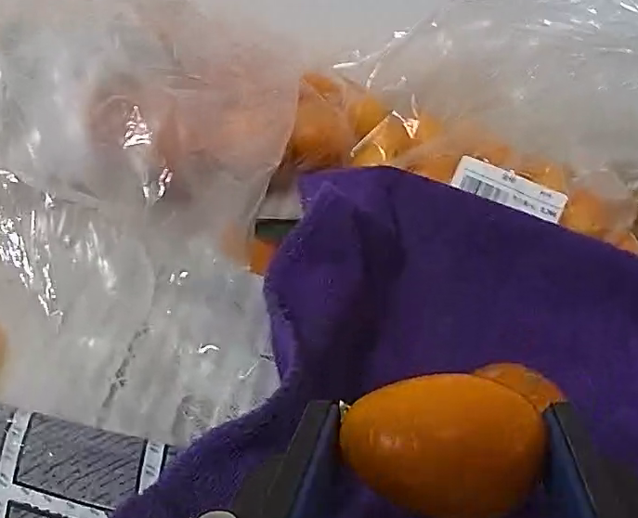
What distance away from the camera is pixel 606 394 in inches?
8.31

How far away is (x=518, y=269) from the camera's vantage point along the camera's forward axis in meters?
0.241

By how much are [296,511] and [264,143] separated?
0.170 meters

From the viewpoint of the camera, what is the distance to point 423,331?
219mm

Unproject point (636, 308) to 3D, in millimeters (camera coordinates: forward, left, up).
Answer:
(239, -148, -24)

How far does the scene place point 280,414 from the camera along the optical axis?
0.435 feet

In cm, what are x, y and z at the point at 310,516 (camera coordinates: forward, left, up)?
(8.6, 0.3, -4.1)

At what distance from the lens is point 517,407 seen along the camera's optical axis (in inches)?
4.10

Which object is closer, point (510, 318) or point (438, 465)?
point (438, 465)

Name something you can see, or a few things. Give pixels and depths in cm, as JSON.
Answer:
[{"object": "purple towel", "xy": [543, 295], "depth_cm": 24.0}, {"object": "smooth orange fruit", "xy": [443, 448], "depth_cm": 9.8}]

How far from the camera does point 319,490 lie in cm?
9.2

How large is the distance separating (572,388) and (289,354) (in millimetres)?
130

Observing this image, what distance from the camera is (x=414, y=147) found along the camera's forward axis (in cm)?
28.1

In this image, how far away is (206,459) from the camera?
123mm

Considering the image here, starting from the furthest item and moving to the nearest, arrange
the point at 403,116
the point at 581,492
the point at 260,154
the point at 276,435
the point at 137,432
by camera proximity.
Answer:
the point at 403,116, the point at 260,154, the point at 137,432, the point at 276,435, the point at 581,492

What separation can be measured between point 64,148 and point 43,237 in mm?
35

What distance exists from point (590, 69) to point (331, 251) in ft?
0.682

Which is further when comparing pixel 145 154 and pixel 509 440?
pixel 145 154
